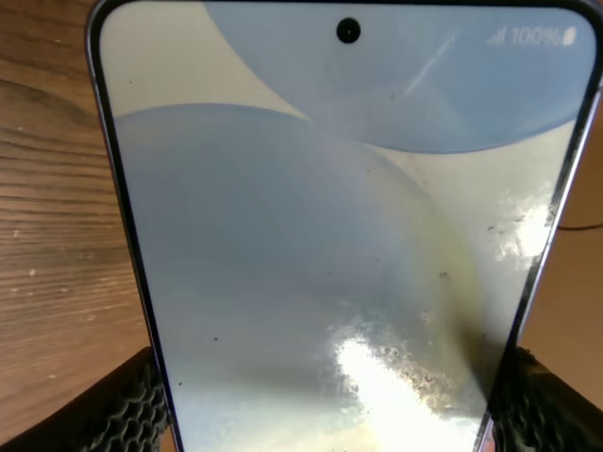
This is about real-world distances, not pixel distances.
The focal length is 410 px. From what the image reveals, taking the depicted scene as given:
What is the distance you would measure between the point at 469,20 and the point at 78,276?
0.188 meters

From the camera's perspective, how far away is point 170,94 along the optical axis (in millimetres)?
68

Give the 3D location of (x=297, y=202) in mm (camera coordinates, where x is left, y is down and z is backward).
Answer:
(1, -4, -75)

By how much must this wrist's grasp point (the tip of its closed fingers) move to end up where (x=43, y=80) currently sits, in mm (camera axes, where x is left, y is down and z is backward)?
(83, -79, -34)

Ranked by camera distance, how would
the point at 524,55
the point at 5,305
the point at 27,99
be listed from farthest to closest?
the point at 5,305 > the point at 27,99 > the point at 524,55

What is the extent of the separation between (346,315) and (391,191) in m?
0.029

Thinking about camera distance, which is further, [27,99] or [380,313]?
[27,99]

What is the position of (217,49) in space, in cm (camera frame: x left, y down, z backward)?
(1.3, -2.8, -6.5)

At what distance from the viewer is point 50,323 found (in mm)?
195

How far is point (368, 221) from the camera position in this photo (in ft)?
0.247

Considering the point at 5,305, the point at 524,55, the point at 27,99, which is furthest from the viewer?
the point at 5,305

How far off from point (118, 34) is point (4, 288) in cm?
14.9

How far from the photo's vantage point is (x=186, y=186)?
74mm

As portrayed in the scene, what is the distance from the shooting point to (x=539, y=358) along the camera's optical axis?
2.748ft

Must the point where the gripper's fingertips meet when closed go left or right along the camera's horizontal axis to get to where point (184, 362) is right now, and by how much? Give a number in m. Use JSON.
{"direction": "left", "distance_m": 0.028}

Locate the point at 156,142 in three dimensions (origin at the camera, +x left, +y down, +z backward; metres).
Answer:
(0.025, -0.014, -0.071)

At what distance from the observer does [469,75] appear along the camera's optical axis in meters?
0.063

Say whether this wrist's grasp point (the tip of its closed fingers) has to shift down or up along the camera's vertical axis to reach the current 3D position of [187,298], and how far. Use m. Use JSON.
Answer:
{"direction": "up", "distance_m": 0.019}

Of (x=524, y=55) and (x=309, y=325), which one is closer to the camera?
(x=524, y=55)

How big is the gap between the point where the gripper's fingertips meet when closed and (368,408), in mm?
17

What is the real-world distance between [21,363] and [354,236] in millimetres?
201

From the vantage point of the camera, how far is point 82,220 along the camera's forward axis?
6.72 inches

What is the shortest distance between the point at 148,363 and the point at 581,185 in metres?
0.924

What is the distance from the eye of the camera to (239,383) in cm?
9.4

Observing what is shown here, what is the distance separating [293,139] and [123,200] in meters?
0.033

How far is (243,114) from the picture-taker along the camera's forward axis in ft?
0.226

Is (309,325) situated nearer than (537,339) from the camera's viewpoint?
Yes
